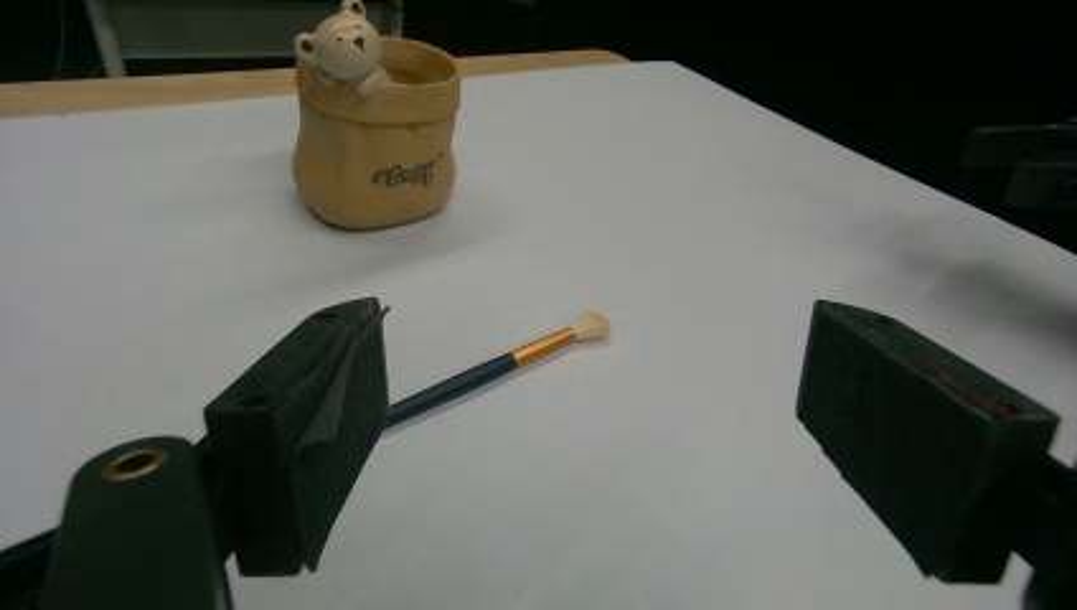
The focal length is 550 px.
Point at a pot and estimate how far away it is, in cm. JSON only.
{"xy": [377, 120], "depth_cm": 25.4}
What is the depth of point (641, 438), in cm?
22.3
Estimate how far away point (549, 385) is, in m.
0.235
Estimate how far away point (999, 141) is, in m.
0.344
